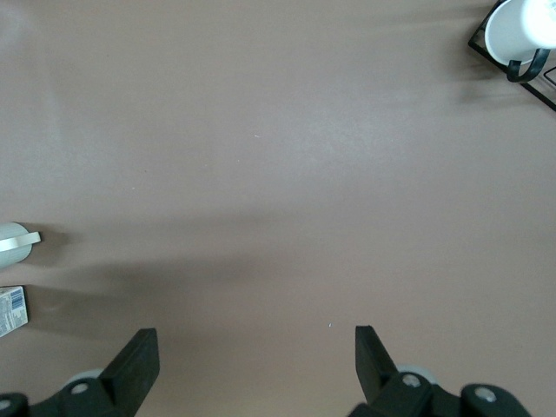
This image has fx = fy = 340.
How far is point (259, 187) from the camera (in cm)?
59.4
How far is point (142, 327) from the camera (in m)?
0.634
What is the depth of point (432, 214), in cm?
59.3
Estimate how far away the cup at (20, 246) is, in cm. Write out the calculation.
True size: about 6.4 cm
Edge pixels: (20, 225), (20, 261)
Apparent size = 261 - 225 = 36 px
Depth = focal length * true size / apparent size = 340 * 6.4 / 36 = 60.4 cm
